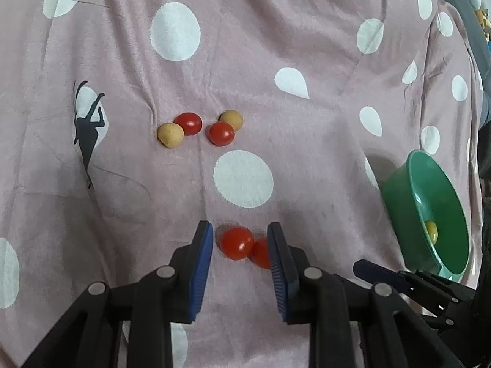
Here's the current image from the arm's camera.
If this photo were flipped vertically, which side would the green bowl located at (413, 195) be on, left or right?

Right

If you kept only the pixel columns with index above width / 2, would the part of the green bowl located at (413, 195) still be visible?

Yes

